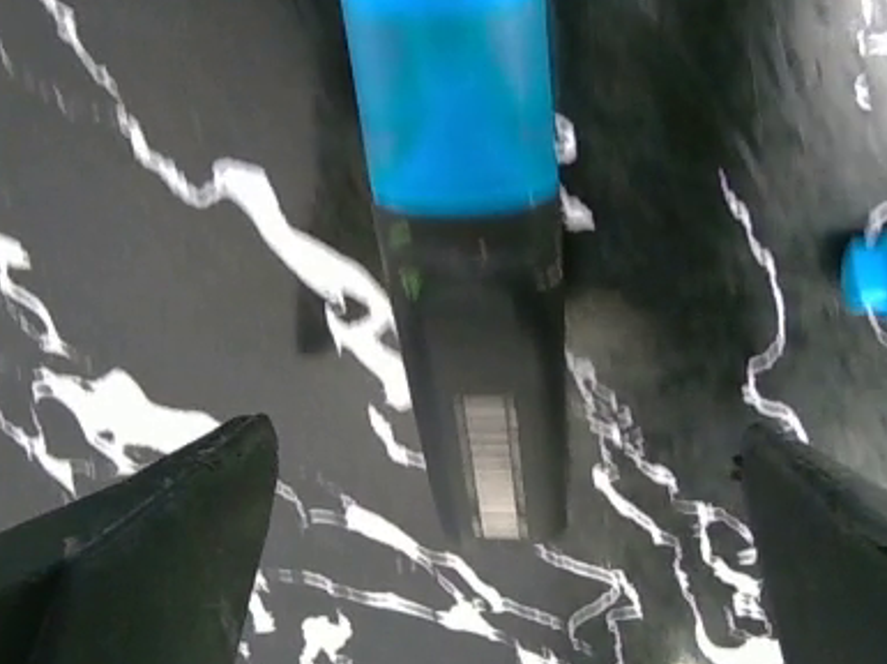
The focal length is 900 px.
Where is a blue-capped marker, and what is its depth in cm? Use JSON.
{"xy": [443, 14], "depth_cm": 11.0}
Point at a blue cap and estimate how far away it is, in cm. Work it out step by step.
Location: (874, 287)
Endpoints: (873, 240), (873, 314)
Size in the image = 314 - 240 = 74 px
Real size ≈ 1.1 cm
Distance from the camera = focal length × real size / size in the image = 900 × 1.1 / 74 = 13.4 cm
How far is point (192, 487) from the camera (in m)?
0.11
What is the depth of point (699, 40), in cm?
12.5
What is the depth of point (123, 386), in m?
0.17
